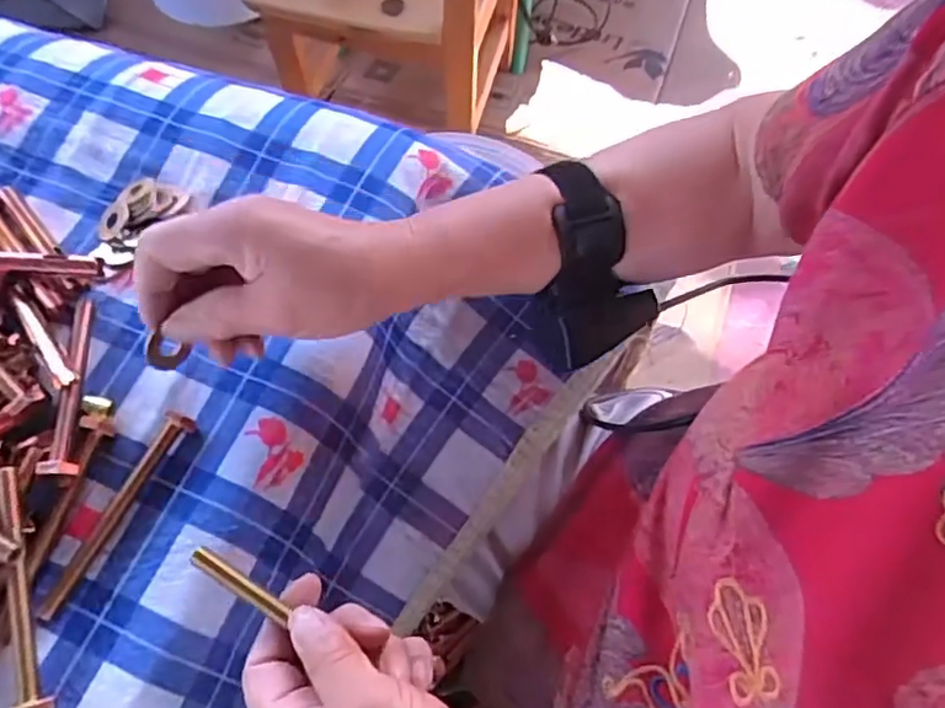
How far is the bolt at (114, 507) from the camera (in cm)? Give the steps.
Edge pixels: (185, 416), (37, 615)
Real size: about 11.5 cm
Size in the image = sqrt((185 - 37)^2 + (615 - 416)^2) = 248 px
Focal length: about 710 px
Distance = focal length * real size / size in the image = 710 * 11.5 / 248 = 32.9 cm
